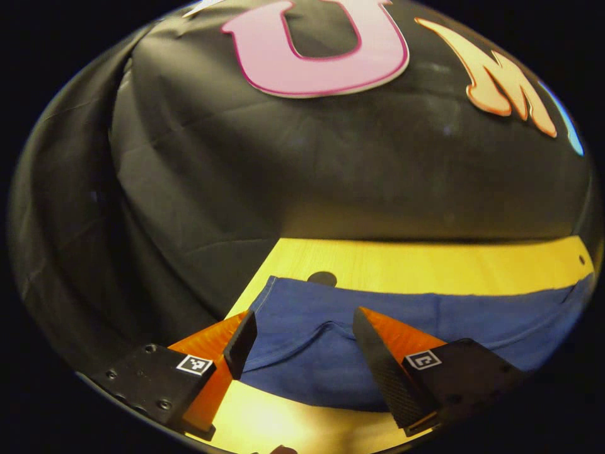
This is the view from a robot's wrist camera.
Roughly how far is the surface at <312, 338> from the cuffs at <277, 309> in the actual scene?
4.7 in
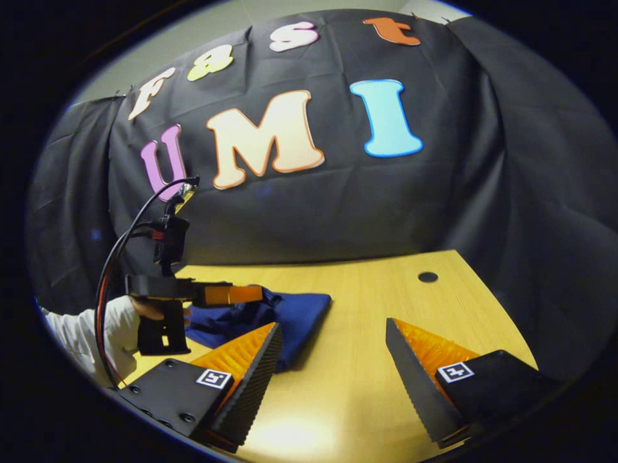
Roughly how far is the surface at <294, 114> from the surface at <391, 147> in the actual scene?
12.3 in
